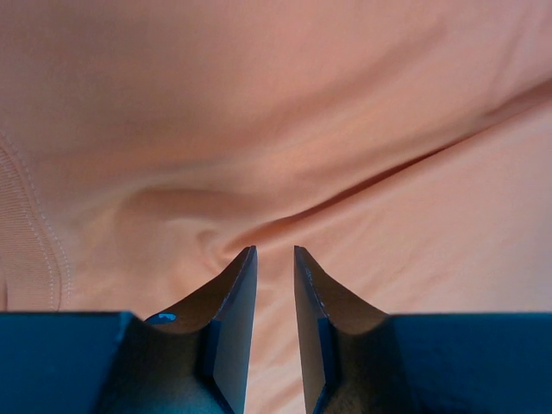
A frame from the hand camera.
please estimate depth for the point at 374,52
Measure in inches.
6.2 inches.

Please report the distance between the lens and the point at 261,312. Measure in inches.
8.8 inches.

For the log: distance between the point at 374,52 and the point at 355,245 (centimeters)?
11.4 centimeters.

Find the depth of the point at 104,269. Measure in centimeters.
17.6 centimeters.

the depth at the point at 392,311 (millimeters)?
269 millimeters.

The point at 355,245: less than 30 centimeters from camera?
Yes.

